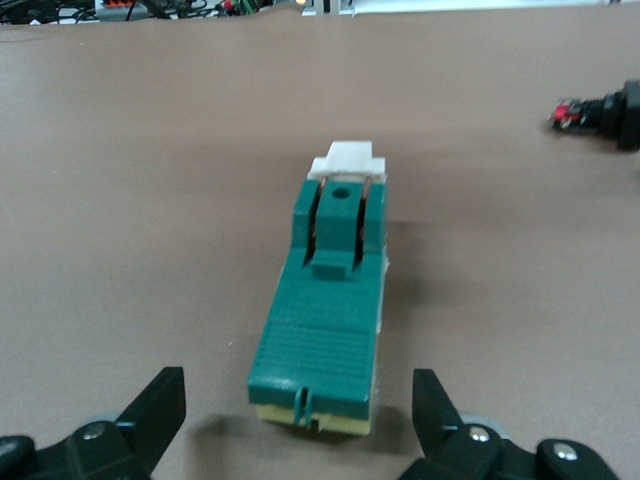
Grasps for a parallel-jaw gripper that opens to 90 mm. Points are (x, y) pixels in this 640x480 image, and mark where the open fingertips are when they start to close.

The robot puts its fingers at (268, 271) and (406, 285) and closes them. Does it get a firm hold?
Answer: Yes

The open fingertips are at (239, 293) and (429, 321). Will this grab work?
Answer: Yes

